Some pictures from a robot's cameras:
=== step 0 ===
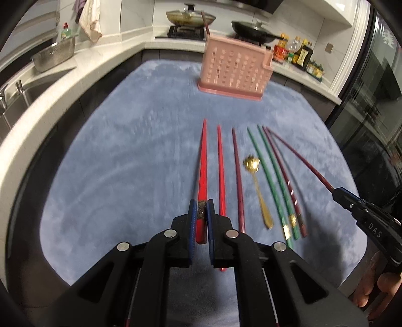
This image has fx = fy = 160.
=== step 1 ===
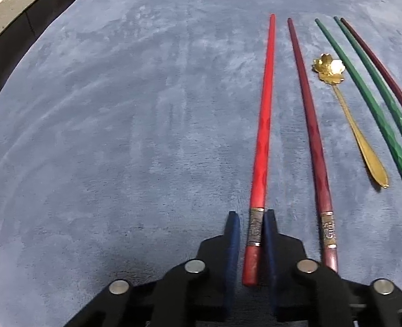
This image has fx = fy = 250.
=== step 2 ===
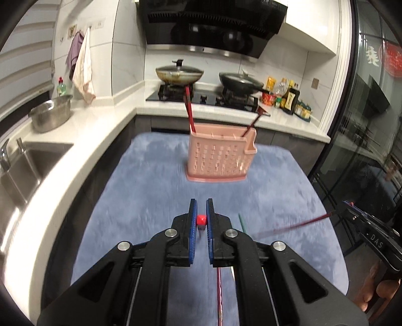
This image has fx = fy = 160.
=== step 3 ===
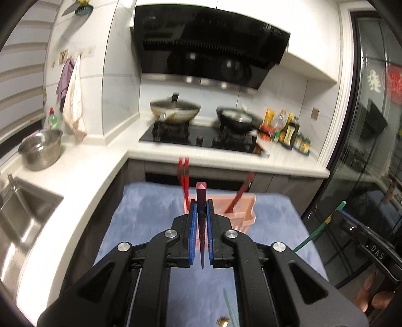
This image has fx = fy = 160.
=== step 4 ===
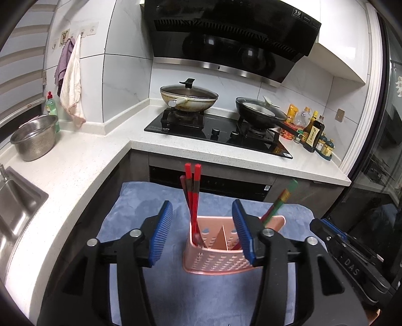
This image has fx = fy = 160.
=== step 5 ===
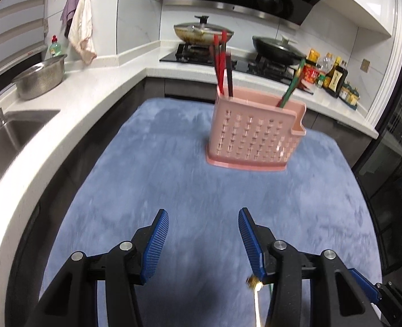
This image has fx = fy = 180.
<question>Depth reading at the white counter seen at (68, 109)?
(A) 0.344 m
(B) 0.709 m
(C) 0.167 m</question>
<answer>A</answer>
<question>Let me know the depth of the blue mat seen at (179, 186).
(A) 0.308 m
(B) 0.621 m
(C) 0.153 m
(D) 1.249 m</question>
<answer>A</answer>
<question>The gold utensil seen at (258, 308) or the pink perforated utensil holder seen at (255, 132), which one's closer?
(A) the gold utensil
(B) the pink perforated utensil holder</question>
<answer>A</answer>
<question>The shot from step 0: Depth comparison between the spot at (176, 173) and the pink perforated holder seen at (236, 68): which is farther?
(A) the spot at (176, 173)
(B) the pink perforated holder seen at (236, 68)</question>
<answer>B</answer>
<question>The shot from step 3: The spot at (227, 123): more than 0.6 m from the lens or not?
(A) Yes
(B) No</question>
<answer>A</answer>
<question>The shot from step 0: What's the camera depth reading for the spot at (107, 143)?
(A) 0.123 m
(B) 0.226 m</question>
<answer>B</answer>
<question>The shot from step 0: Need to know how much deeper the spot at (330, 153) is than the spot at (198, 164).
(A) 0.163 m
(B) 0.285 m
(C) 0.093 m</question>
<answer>C</answer>
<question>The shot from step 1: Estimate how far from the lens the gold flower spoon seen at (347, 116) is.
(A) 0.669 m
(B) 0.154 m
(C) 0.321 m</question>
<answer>B</answer>
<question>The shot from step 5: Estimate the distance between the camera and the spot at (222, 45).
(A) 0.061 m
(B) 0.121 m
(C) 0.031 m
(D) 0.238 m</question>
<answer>D</answer>
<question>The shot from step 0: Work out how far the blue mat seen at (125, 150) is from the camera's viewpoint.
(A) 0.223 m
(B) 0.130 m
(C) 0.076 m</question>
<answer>A</answer>
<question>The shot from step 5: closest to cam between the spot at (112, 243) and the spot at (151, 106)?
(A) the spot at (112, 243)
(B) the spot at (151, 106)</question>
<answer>A</answer>
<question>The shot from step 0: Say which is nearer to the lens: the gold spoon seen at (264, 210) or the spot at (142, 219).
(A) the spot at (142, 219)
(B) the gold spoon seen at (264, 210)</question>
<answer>A</answer>
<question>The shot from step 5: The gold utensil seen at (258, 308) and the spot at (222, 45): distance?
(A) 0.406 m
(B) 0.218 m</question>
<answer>A</answer>
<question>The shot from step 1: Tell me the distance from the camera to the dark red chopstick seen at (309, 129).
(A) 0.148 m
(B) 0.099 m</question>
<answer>A</answer>
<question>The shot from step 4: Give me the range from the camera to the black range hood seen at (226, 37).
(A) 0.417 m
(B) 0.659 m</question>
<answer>B</answer>
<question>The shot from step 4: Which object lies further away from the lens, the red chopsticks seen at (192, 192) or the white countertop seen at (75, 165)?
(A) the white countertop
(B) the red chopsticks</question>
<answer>A</answer>
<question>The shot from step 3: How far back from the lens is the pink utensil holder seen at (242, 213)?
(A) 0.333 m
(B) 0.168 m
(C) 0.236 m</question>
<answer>A</answer>
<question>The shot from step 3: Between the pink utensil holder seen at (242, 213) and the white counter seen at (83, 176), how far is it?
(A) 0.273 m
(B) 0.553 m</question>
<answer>B</answer>
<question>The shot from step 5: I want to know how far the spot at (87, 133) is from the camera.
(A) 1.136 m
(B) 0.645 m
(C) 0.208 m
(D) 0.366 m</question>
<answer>D</answer>
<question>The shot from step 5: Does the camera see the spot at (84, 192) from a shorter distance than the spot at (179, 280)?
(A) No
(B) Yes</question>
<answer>A</answer>
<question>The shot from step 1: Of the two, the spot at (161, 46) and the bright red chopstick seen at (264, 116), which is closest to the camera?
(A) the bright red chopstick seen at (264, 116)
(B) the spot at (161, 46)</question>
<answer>A</answer>
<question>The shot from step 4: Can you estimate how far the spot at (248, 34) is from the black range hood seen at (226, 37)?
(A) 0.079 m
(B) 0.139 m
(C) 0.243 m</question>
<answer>B</answer>
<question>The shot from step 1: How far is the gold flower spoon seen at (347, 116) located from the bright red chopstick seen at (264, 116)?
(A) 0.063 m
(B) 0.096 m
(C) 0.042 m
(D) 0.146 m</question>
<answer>A</answer>
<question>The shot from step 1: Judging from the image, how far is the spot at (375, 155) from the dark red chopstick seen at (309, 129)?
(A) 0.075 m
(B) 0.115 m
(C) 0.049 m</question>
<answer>C</answer>
